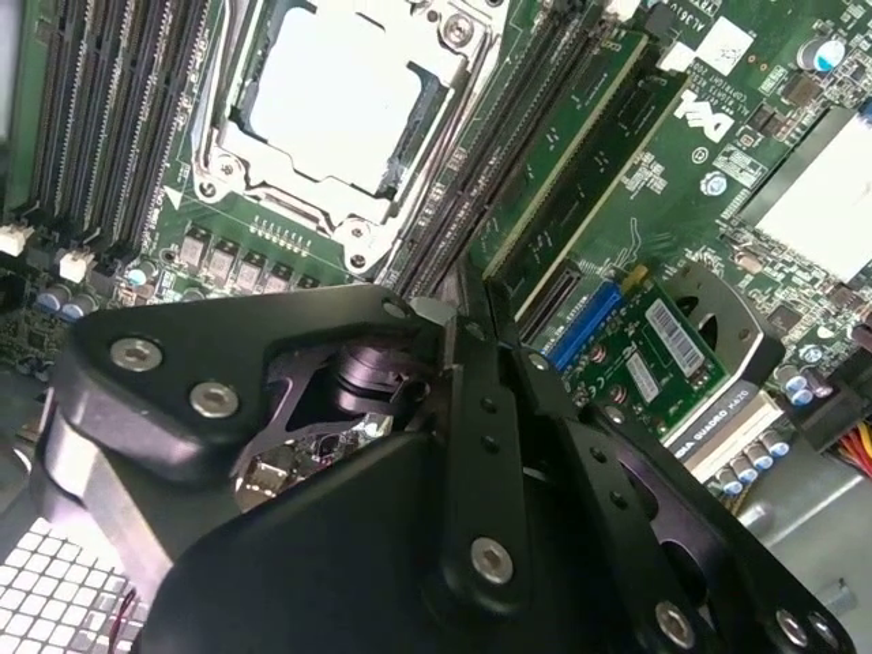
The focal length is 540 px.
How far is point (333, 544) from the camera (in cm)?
6.6
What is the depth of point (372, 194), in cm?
17.8
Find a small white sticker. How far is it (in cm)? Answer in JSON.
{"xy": [725, 45], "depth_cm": 15.8}
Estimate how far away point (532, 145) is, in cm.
17.2
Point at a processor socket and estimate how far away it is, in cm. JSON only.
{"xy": [334, 96], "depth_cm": 16.0}
